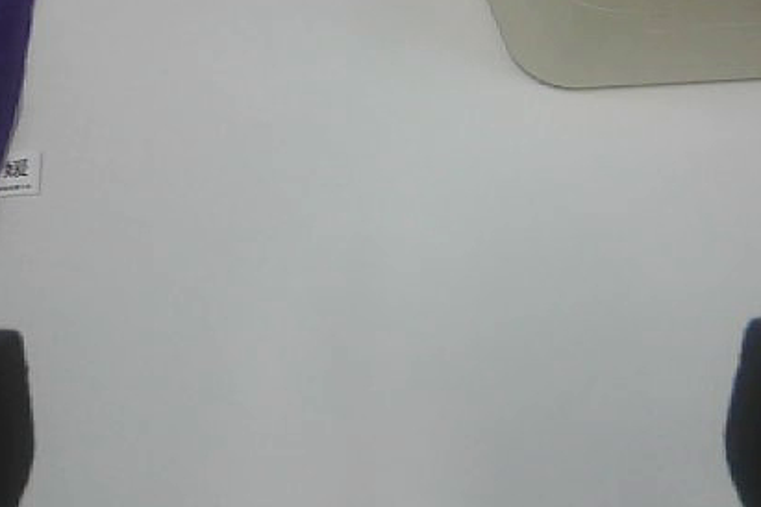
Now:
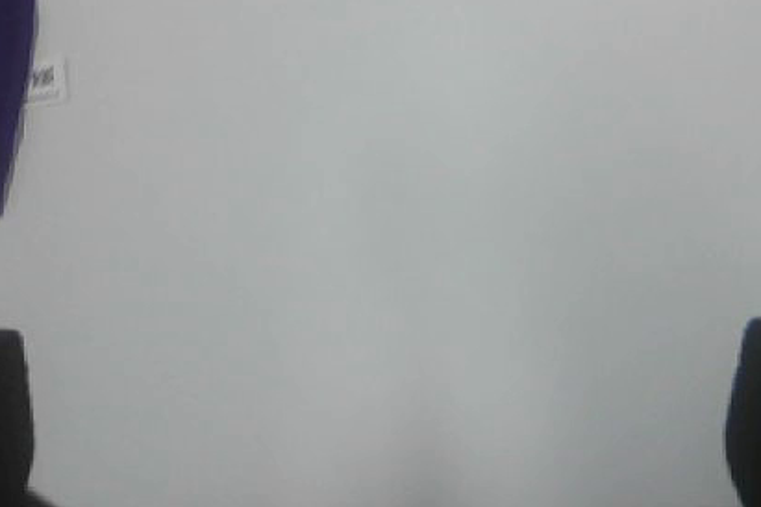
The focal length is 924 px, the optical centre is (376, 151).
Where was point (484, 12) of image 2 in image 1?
[463, 147]
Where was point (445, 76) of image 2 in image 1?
[421, 206]
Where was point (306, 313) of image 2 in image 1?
[258, 434]
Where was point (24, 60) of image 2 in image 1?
[0, 149]
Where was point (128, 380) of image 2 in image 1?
[62, 490]
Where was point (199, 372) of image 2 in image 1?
[138, 488]
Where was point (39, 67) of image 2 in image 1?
[14, 158]
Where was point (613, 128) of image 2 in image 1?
[583, 274]
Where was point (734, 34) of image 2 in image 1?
[702, 195]
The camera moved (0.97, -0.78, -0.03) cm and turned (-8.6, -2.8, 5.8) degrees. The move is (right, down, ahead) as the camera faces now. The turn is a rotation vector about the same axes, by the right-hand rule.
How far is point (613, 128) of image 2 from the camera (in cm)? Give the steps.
Same point in image 1: (583, 274)
Lens distortion: small
Without the rotation = (583, 274) rotated by (8.6, 2.8, -5.8) degrees = (634, 112)
Parallax in x = 634 − 613 = 21 px
Pixels from centre = 634 − 376 = 258 px
Depth = (focal length × move right − pixels from centre × move ahead) / parallax = (924 × 0.97 − 258 × (-0.03)) / 21 = (896.28 − (-7.74)) / 21 = 904.02 / 21 = 43.0 cm
